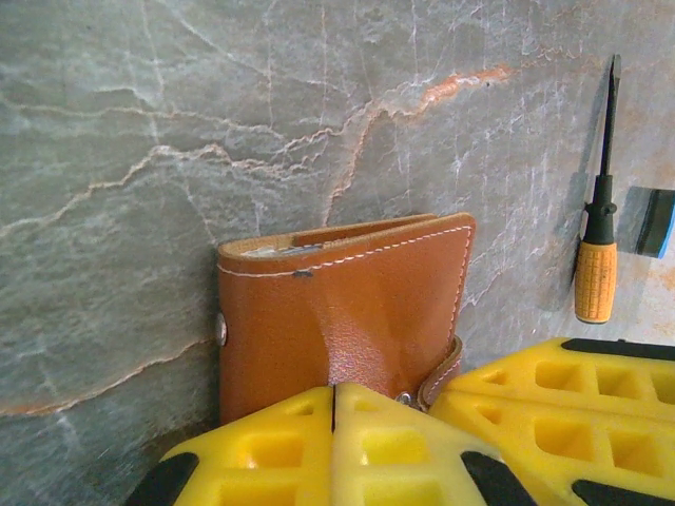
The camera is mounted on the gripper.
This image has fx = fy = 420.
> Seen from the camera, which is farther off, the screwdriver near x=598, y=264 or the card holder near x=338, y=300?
The screwdriver is the more distant one.
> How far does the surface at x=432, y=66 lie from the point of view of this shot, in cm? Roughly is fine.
11 centimeters from the camera.
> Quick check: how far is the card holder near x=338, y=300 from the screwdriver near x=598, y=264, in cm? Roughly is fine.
24 centimeters
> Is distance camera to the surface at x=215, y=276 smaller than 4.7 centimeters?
no
